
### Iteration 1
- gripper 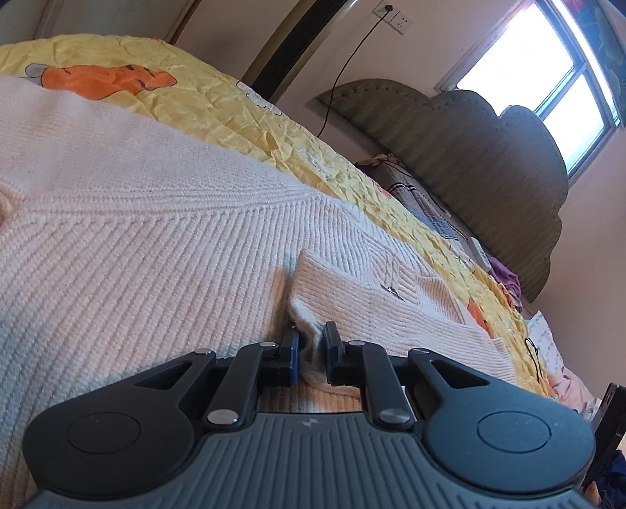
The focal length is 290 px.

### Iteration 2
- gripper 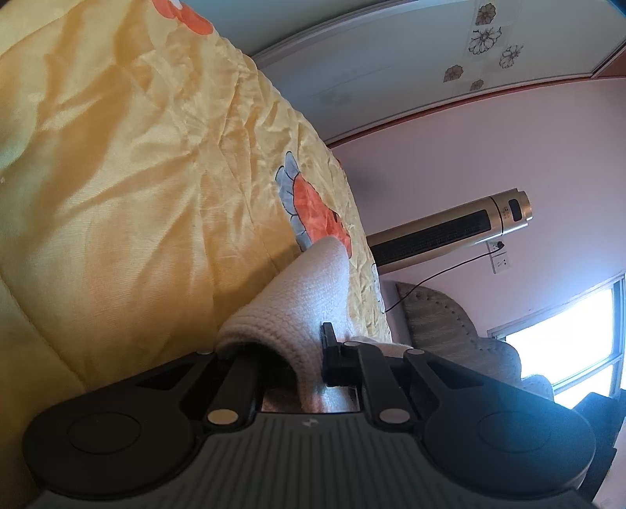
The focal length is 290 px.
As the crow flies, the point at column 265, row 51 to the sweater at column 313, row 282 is 688 millimeters.
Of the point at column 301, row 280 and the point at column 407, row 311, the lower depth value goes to the point at column 301, row 280.
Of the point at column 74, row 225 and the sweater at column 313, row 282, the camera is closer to the point at column 74, row 225.
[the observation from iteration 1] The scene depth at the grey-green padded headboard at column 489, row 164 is 1235 millimeters.
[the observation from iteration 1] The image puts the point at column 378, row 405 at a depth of 64 millimeters.
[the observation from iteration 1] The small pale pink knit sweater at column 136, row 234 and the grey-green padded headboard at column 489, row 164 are 1578 millimeters apart.
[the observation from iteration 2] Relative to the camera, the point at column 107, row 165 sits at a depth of 76 millimeters.
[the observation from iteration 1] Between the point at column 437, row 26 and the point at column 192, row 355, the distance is 1477 millimeters.
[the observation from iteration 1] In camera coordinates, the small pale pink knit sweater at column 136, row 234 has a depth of 116 millimeters.
